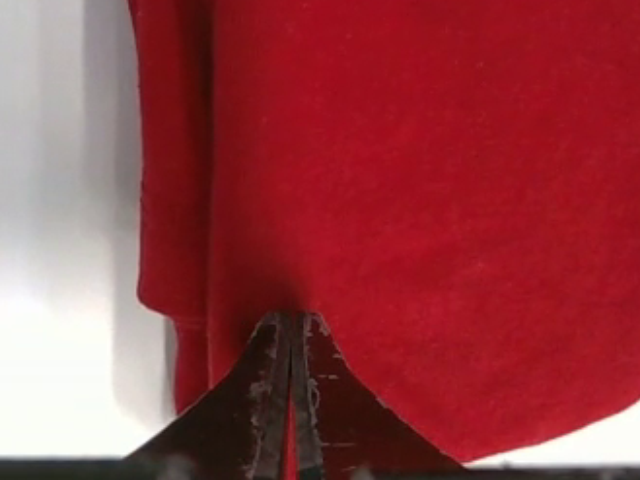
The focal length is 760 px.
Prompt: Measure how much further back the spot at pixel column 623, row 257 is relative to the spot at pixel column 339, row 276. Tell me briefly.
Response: 4.2cm behind.

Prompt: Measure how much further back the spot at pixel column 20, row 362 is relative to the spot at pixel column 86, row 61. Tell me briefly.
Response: 2.4cm behind.

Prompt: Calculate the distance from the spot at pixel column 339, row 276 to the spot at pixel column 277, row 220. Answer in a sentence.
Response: It's about 2.4cm.

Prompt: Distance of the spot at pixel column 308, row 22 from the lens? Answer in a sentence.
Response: It's about 13.9cm away.

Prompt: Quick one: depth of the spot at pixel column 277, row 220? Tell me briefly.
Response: 15.0cm, roughly.

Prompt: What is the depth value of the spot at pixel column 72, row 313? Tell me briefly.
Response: 15.9cm.

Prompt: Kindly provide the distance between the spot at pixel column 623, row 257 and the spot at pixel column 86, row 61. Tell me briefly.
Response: Somewhere around 14.9cm.

